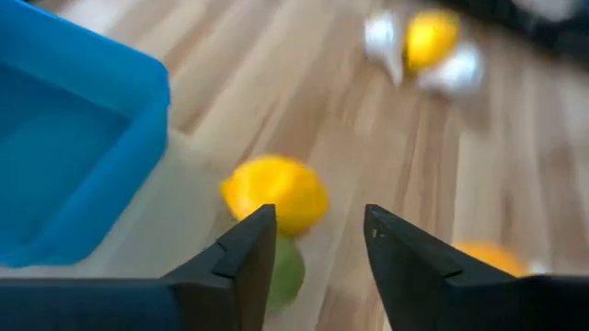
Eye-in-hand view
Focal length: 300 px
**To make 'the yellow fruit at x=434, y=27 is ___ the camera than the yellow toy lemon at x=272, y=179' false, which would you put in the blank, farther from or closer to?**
closer to

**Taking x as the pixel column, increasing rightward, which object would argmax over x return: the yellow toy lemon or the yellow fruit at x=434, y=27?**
the yellow fruit

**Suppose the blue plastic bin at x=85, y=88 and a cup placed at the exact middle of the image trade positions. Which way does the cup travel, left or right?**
left

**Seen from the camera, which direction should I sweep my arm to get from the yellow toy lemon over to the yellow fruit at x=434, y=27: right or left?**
right

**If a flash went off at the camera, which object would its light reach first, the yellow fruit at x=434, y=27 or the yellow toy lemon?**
the yellow toy lemon

